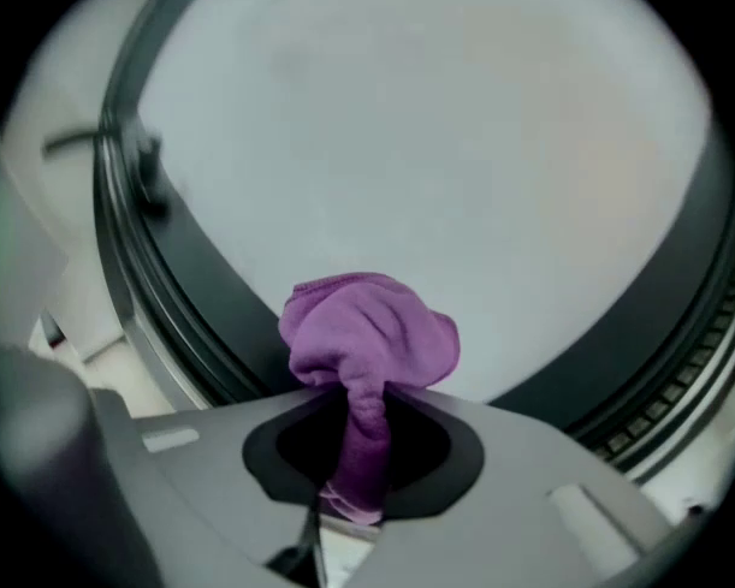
From the lens, the point at [436, 294] is about 135 mm away.
The point at [361, 212] is at a depth of 128 mm.
The camera depth at the point at [238, 183] is 139 mm.
For the point at [521, 292] versus the point at [458, 387], the deeper object is the point at [458, 387].
